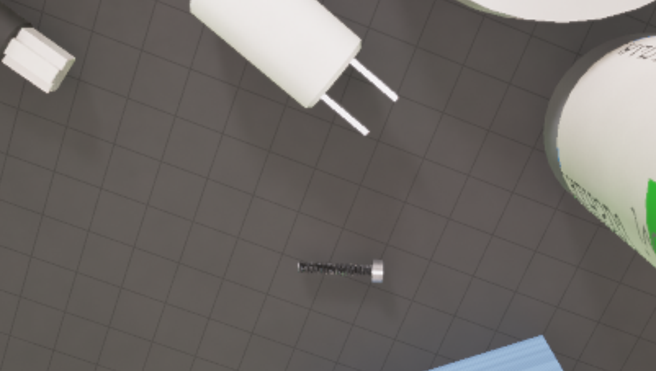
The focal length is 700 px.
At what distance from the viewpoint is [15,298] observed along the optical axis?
23.5 centimetres

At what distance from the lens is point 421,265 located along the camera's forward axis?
22.8cm

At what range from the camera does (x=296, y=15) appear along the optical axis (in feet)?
0.61

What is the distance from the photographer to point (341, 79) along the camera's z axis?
214 mm

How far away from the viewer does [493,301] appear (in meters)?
0.23

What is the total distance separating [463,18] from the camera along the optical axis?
0.21 metres

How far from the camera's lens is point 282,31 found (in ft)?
0.61

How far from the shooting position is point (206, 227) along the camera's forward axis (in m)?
0.23
